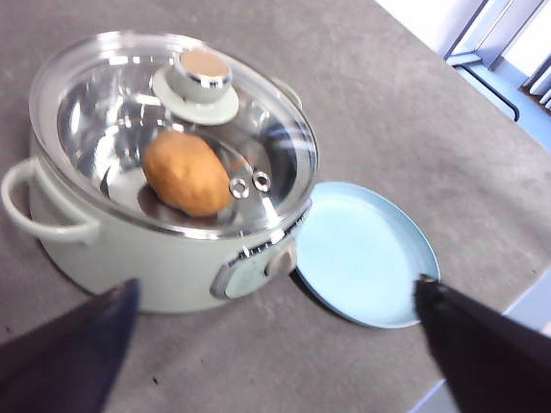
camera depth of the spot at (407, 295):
51.5cm
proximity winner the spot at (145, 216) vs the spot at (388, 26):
The spot at (145, 216)
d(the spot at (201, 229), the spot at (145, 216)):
3.9cm
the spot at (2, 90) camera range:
52.1cm
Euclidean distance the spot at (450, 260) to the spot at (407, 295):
11.5cm
